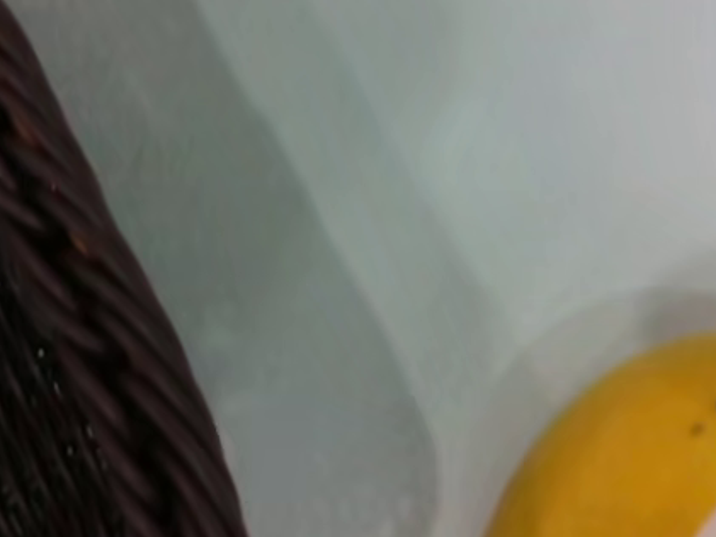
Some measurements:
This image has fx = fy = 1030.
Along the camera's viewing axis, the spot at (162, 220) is 26 cm out.
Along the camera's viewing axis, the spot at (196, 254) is 26 cm out.
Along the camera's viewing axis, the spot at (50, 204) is 15 cm out.
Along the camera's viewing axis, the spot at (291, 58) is 27 cm out.
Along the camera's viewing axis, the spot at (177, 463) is 14 cm out.
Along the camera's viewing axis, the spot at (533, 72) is 27 cm out.
